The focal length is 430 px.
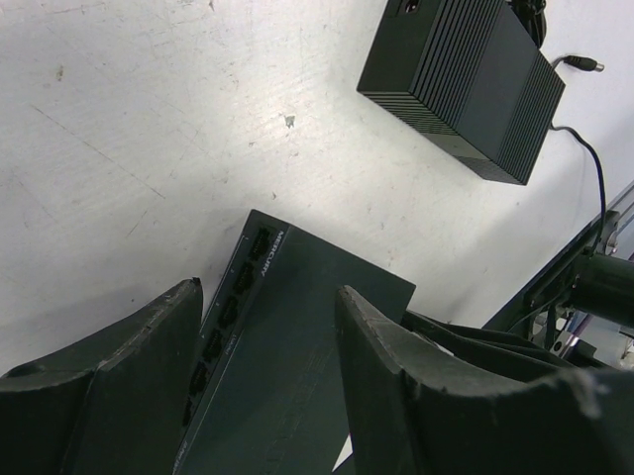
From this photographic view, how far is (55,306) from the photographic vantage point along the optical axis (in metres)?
0.132

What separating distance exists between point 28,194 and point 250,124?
80 millimetres

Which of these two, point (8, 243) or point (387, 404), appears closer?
point (387, 404)

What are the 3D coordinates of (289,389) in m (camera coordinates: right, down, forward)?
(-0.012, 0.065, 0.182)

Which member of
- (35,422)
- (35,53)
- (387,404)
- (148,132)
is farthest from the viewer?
(148,132)

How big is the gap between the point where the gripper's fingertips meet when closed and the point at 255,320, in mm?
18

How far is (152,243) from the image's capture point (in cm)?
14.9

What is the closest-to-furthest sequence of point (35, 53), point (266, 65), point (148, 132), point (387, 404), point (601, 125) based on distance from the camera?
point (387, 404)
point (35, 53)
point (148, 132)
point (266, 65)
point (601, 125)

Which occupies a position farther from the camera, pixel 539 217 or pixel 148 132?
pixel 539 217

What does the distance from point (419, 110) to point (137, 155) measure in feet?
0.402

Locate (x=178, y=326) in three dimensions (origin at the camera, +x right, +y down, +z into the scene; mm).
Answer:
(-39, 25, 117)

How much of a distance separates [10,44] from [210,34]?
60mm

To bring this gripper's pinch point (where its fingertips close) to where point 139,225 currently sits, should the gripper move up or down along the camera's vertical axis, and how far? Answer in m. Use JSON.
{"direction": "up", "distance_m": 0.023}

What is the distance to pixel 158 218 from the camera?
5.83 inches

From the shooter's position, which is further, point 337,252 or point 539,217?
point 539,217

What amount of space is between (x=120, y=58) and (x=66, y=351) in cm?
8.9

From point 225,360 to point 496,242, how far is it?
249 millimetres

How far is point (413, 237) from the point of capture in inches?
10.19

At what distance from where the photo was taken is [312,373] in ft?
0.620

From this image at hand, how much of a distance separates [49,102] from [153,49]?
36 millimetres

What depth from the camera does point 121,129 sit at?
0.431ft

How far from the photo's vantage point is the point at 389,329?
0.102 m

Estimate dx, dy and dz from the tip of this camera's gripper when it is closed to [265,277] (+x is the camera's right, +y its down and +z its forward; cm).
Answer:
(-0.1, -0.4, 0.9)

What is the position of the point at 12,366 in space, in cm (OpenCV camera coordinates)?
(-9.8, 4.1, 12.8)

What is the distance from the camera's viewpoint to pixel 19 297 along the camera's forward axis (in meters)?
0.124

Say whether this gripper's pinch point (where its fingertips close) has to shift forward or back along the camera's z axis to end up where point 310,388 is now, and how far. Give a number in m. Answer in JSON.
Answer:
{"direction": "forward", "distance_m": 0.043}

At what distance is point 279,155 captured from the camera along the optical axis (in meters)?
0.176
